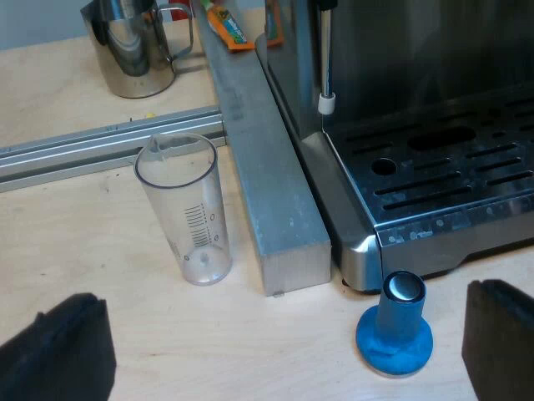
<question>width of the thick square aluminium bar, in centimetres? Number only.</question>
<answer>5.1</answer>
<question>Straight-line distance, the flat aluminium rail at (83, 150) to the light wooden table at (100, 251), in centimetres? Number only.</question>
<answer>10.9</answer>
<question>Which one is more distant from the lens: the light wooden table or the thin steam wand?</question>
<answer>light wooden table</answer>
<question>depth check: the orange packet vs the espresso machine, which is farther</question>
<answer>orange packet</answer>
